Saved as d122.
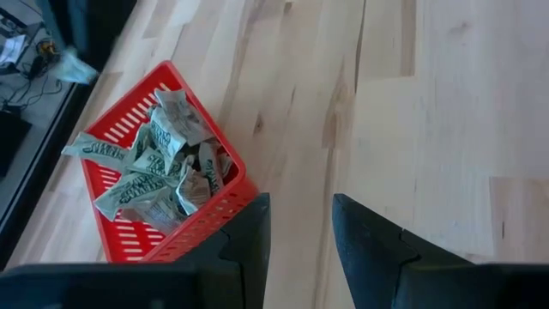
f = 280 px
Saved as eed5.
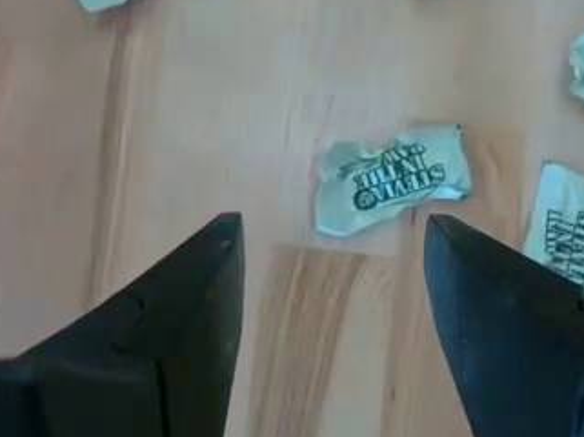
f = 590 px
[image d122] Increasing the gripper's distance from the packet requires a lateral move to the right.
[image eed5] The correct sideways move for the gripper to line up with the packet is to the right.
